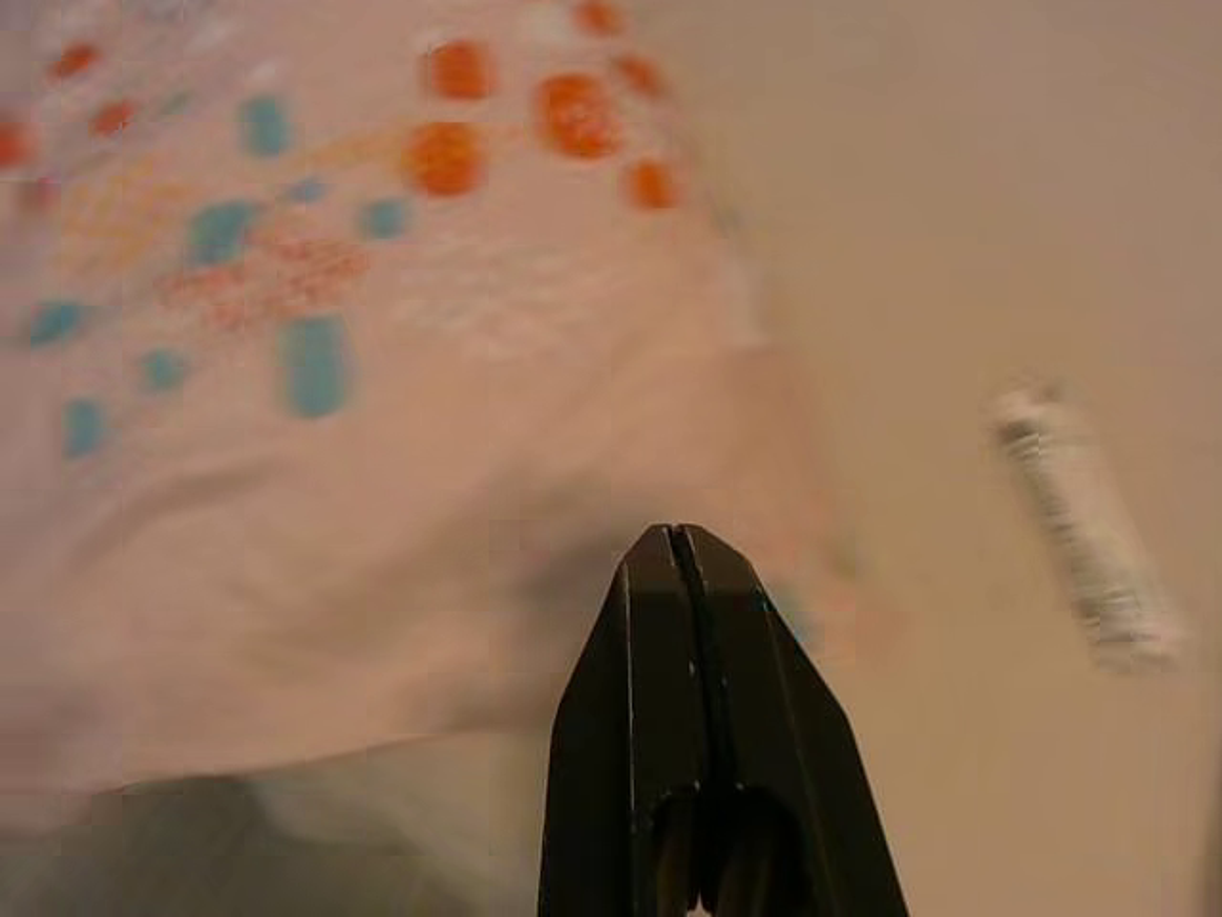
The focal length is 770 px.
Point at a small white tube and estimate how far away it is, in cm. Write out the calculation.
Location: (1089, 524)
Opposite edges: (1023, 384), (1151, 668)
Apparent span = sqrt((1151 - 1023)^2 + (668 - 384)^2) = 312 px
Real span ≈ 15.3 cm
Distance = focal length * real span / apparent span = 770 * 15.3 / 312 = 37.8 cm
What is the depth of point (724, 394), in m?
0.284
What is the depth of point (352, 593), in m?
0.257
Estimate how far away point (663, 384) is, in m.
0.276
